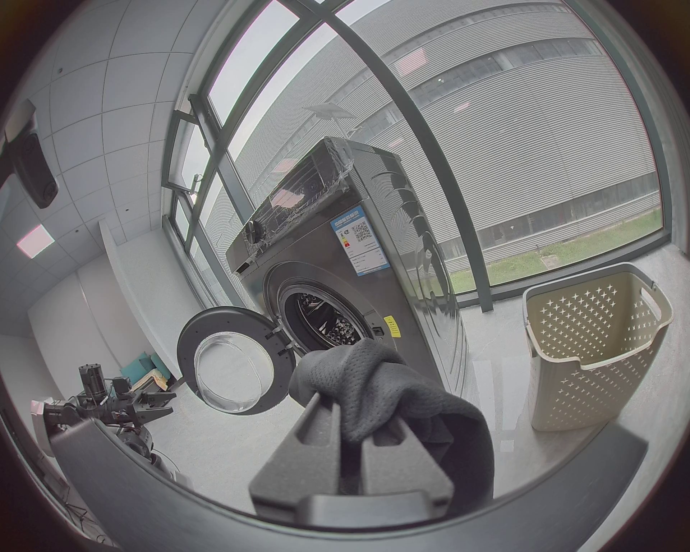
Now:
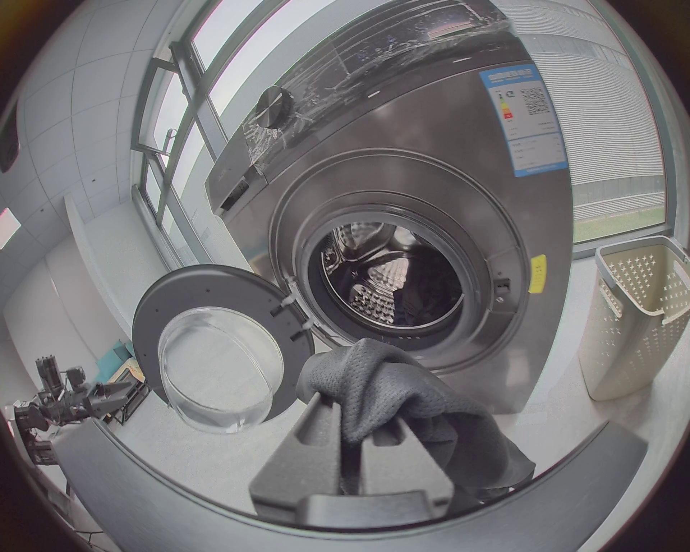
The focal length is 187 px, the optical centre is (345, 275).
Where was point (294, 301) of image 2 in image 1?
[281, 330]
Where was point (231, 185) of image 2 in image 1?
[240, 263]
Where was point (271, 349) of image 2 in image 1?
[265, 361]
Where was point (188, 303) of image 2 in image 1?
[216, 329]
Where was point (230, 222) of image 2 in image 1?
[242, 280]
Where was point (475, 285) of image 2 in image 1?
[363, 330]
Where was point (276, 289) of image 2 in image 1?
[269, 322]
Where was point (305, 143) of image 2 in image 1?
[270, 252]
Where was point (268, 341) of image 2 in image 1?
[264, 355]
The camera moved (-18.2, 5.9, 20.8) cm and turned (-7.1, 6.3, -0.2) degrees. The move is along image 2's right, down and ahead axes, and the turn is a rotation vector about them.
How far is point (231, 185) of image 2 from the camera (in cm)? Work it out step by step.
In image 1: (240, 263)
Lens distortion: too large to triangulate
Depth ≈ 29.5 cm
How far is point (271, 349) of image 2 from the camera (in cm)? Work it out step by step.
In image 1: (265, 361)
Lens distortion: too large to triangulate
Depth ≈ 38.3 cm
